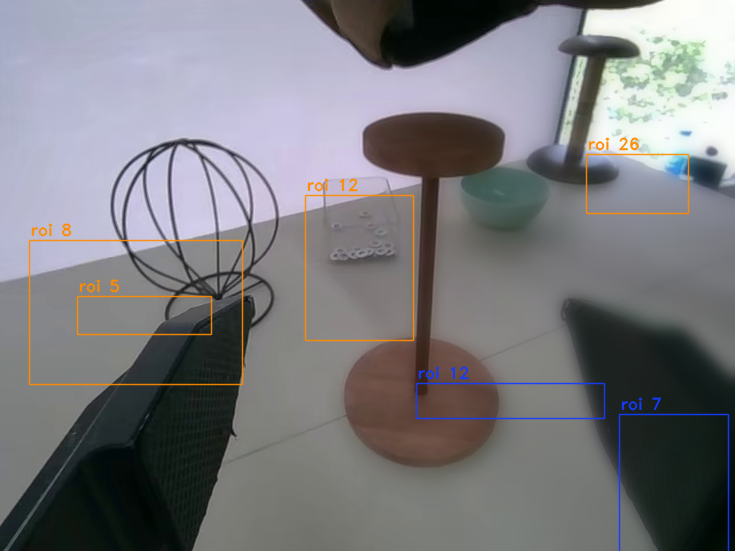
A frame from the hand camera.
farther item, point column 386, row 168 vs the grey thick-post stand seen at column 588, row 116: grey thick-post stand seen at column 588, row 116
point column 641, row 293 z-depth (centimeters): 52.7
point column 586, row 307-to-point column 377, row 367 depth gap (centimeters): 33.5
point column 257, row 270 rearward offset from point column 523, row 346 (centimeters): 12.5
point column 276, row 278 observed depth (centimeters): 57.2
